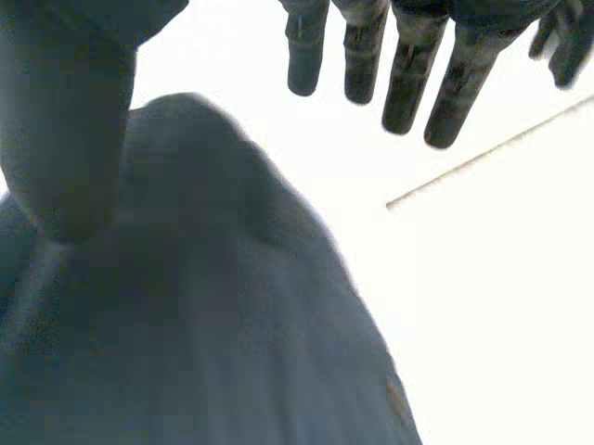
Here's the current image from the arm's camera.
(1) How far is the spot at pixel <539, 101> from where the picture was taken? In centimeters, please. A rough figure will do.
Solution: 75 centimeters.
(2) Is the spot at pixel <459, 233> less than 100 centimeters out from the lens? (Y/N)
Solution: Y.
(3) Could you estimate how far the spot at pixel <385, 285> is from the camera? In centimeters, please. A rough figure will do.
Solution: 62 centimeters.
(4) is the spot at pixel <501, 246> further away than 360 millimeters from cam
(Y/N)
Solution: Y.
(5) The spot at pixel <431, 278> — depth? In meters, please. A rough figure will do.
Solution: 0.72 meters.
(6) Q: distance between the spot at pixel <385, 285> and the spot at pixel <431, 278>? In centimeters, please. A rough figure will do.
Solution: 15 centimeters.
